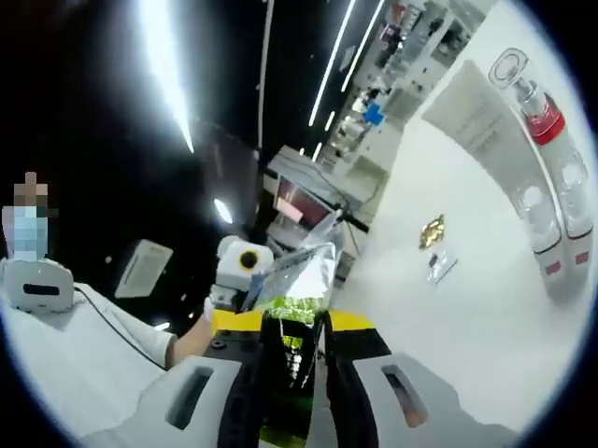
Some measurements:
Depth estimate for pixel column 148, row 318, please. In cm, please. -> about 293.1 cm
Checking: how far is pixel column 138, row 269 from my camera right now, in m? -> about 2.020 m
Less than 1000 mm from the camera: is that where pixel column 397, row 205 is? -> yes
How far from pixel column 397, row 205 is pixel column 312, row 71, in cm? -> about 417.1 cm
